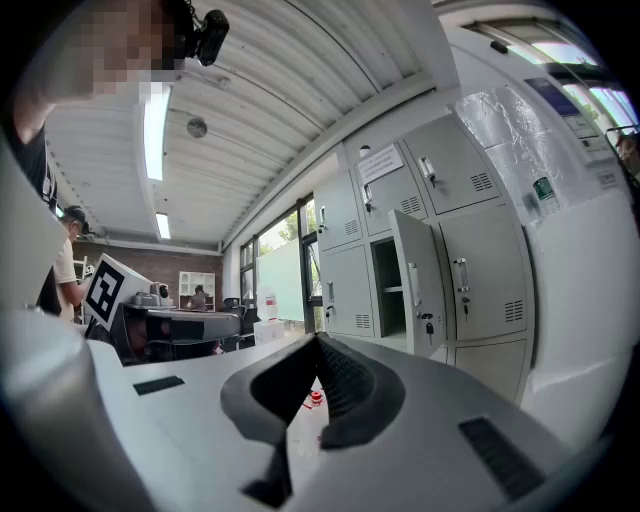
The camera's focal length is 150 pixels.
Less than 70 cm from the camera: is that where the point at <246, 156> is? no
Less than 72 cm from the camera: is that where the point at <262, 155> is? no
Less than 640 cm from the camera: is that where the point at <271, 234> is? yes
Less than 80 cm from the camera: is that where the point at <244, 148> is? no
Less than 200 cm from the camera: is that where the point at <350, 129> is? yes
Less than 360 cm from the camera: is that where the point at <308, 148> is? yes
